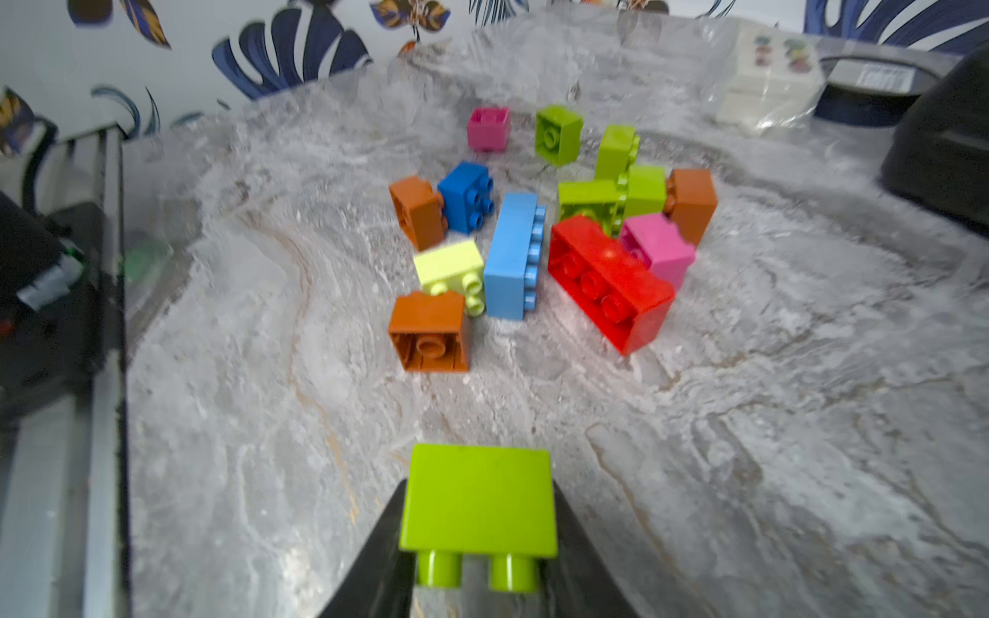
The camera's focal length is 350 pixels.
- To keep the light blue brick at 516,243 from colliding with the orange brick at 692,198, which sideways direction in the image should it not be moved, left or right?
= right
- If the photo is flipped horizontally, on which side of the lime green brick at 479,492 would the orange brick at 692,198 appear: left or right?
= left
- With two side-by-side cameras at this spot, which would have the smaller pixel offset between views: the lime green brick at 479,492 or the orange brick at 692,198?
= the orange brick
